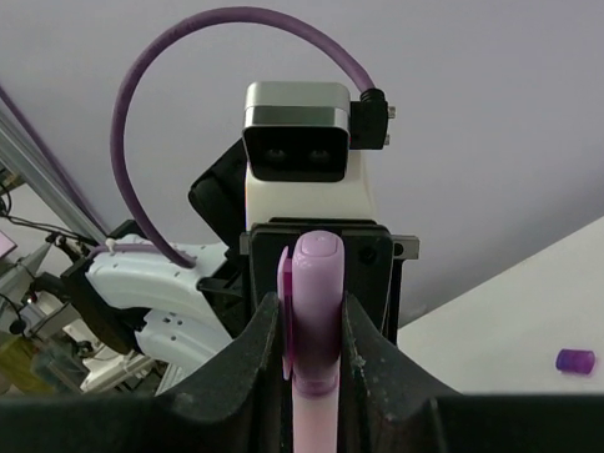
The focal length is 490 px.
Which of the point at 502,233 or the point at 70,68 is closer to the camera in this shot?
the point at 70,68

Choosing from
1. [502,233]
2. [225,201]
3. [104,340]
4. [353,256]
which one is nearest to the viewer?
[353,256]

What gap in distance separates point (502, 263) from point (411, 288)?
146mm

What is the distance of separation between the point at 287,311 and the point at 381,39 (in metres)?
0.57

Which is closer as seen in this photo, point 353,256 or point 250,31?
point 353,256

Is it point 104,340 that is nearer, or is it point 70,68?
point 104,340

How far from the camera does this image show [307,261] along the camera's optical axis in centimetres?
13.2

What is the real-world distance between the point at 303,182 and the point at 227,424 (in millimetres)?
175

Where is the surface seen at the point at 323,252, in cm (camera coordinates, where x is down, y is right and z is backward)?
(0.7, 0.6, -13.4)

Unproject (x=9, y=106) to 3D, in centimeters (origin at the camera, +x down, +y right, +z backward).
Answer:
(-16.6, -40.7, -69.2)

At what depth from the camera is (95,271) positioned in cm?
46.8

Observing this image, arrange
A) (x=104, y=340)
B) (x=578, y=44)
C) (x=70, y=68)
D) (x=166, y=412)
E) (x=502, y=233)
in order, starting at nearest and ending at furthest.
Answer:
(x=166, y=412) → (x=104, y=340) → (x=578, y=44) → (x=70, y=68) → (x=502, y=233)

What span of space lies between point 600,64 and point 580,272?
27.9 centimetres

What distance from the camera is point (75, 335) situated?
1299 millimetres

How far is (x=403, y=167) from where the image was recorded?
70.1cm

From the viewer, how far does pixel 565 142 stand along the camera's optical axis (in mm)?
673

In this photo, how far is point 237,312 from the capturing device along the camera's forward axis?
13.52 inches

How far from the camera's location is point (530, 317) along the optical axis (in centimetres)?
58.3

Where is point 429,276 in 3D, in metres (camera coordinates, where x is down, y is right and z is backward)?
(0.079, 0.203, -0.766)

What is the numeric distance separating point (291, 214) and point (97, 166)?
588 mm

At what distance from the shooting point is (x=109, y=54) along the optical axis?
66.1 cm

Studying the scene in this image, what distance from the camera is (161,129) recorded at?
0.70m

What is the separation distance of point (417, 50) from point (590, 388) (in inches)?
17.61
